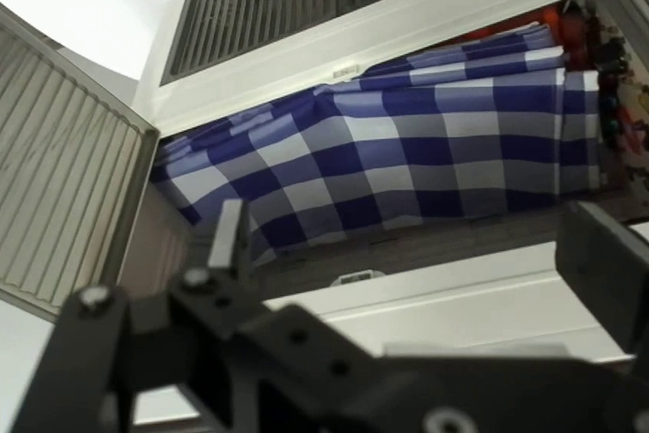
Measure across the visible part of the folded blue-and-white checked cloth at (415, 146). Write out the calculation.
Real span ~ 38.3 cm
Opposite edges: (176, 206), (598, 102)
Span in the image = sqrt((598 - 176)**2 + (206 - 102)**2) = 435 px
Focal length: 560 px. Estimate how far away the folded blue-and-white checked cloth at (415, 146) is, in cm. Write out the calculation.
Distance = focal length * real span / span in the image = 560 * 38.3 / 435 = 49.3 cm
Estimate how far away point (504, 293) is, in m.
0.262
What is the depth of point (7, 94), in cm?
42.1
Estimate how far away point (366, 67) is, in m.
0.449
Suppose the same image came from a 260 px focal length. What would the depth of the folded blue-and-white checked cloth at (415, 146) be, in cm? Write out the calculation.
Distance = focal length * real span / span in the image = 260 * 38.3 / 435 = 22.9 cm
